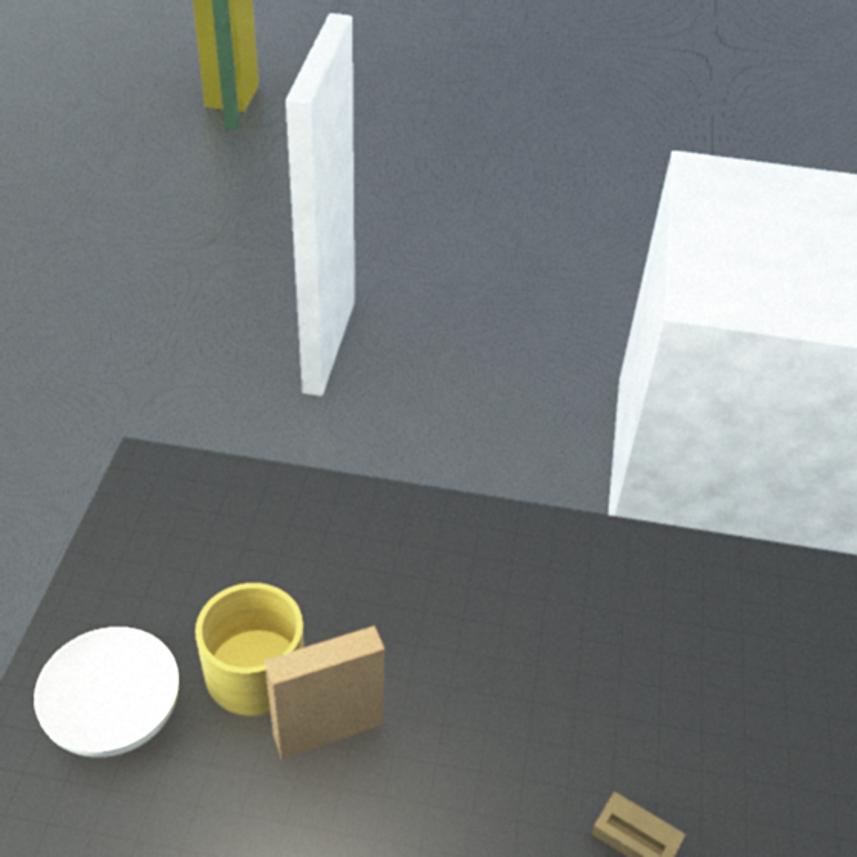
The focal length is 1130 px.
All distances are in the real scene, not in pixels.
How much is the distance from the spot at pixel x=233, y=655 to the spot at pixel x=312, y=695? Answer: About 6.6 in.
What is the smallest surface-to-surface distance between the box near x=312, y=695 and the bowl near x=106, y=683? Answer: About 3.8 in.
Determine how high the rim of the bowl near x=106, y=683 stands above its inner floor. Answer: About 1.5 in.
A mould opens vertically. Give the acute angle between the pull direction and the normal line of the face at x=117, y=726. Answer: About 0°.
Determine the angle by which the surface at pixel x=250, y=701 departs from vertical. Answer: About 1°.
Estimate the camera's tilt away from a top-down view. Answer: About 43°.
